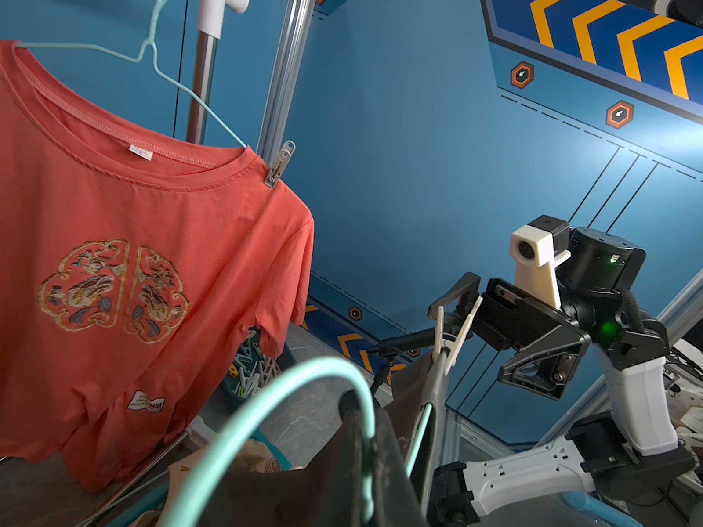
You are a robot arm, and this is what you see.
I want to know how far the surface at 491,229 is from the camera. about 0.679 m
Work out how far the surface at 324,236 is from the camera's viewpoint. about 0.869 m
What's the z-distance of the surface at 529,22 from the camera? about 0.546 m
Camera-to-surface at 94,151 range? about 0.305 m
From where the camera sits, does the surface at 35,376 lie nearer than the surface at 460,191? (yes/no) yes
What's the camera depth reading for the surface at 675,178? about 0.522 m
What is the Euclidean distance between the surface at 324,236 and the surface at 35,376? about 0.607 m
